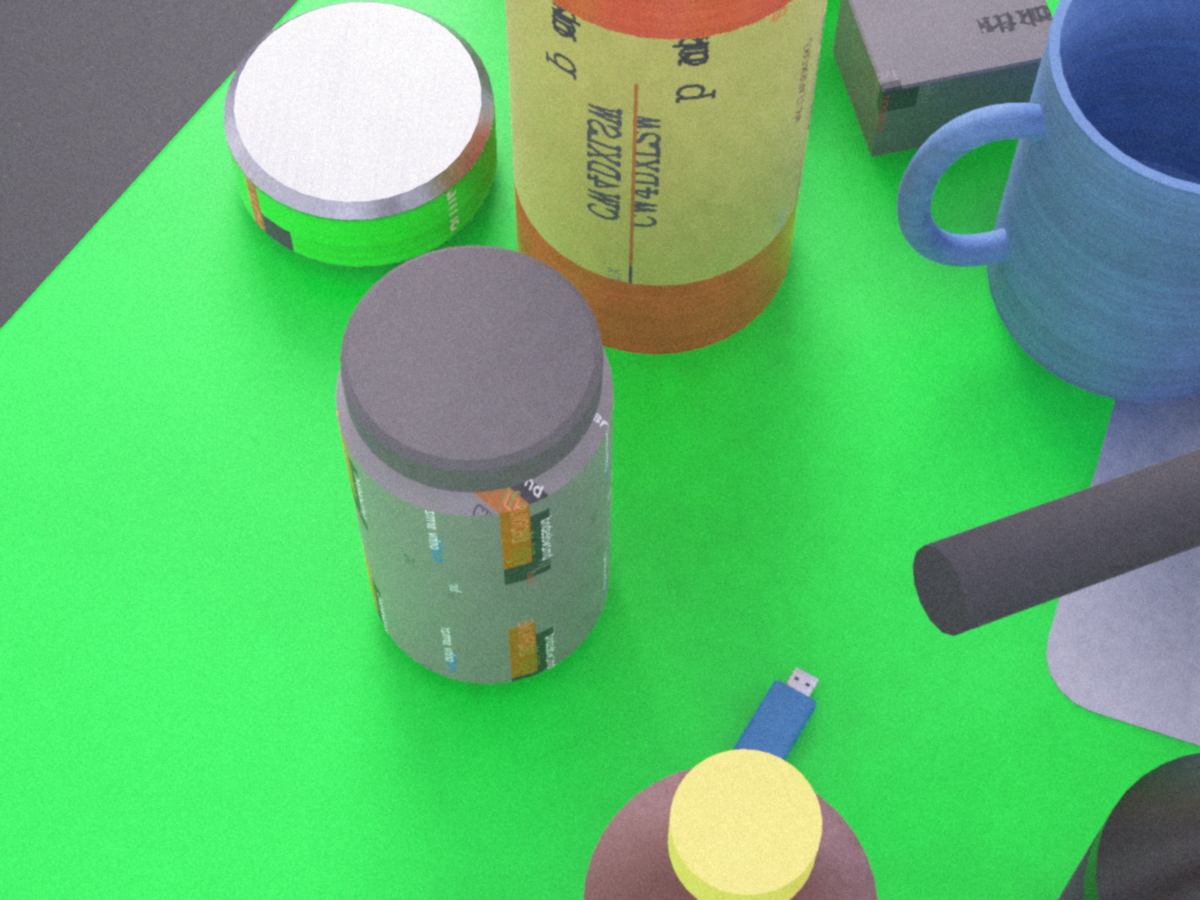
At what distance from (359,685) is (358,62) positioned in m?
0.200

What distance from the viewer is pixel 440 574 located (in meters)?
0.590

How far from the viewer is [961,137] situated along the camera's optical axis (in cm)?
63.8

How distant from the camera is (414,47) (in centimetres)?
72.3

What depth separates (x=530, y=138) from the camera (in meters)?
0.646

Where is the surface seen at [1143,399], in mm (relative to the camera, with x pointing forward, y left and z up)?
(701, -167, 15)

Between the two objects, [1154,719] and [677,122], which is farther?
[1154,719]

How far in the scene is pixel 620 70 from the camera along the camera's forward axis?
58.8 centimetres

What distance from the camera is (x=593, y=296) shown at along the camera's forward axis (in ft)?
2.262

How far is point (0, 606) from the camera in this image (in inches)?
26.33

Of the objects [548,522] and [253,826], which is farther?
[253,826]

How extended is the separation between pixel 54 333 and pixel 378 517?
0.597 feet

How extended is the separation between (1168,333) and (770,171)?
12.8 centimetres

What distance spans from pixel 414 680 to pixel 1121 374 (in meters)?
0.231

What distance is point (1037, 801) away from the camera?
64.2 centimetres

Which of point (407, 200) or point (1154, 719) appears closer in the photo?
point (1154, 719)

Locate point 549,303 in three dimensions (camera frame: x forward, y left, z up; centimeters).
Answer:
(56.3, 1.2, 3.6)
